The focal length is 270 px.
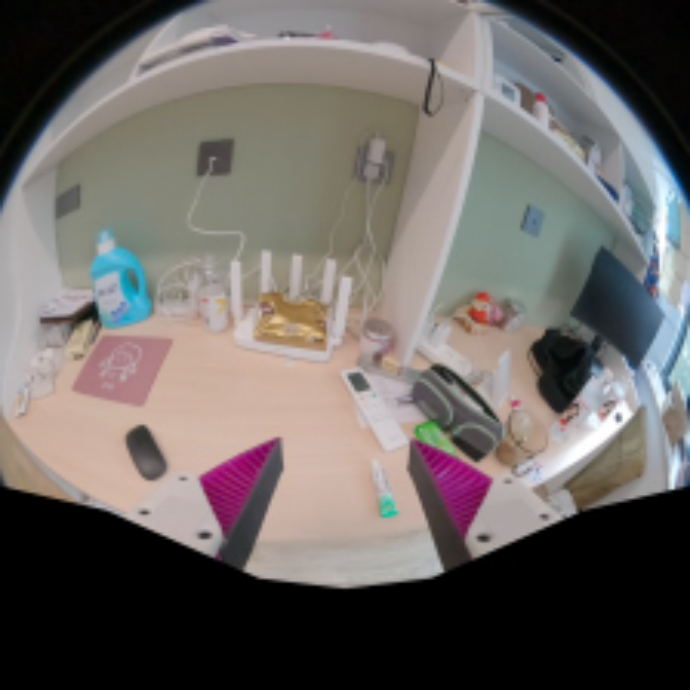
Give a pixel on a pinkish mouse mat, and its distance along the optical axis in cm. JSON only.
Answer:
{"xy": [124, 371], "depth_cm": 45.0}

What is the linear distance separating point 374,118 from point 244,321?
1.894 ft

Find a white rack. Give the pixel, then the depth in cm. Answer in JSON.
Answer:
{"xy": [284, 349], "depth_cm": 56.5}

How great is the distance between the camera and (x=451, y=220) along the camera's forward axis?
1.303ft

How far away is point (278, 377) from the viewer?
1.752 feet

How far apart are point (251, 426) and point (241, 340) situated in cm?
20.9

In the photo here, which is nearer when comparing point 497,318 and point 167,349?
point 167,349

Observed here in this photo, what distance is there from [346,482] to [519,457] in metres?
0.316

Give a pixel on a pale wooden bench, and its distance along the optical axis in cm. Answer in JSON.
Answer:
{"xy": [263, 417], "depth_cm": 45.3}

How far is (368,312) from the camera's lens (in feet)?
2.508

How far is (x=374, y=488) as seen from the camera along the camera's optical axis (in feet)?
1.245

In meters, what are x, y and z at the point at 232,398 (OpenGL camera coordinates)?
(-0.213, -0.103, -0.470)

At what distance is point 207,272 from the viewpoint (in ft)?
1.690

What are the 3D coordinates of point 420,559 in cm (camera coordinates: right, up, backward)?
(31.7, -90.9, -82.4)

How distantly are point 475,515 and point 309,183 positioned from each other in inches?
25.92

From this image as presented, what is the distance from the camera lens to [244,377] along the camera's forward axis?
20.36 inches

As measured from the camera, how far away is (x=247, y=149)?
1.523 ft

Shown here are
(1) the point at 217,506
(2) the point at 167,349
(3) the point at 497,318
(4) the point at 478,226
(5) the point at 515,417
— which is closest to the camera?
(1) the point at 217,506

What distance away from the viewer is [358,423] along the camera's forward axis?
47.7 cm

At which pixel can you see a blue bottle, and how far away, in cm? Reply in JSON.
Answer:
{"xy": [124, 284], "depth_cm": 51.7}

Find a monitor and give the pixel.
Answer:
(617, 306)

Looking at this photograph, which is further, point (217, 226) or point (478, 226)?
point (478, 226)

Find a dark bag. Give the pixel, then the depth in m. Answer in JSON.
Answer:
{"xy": [460, 405], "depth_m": 0.427}
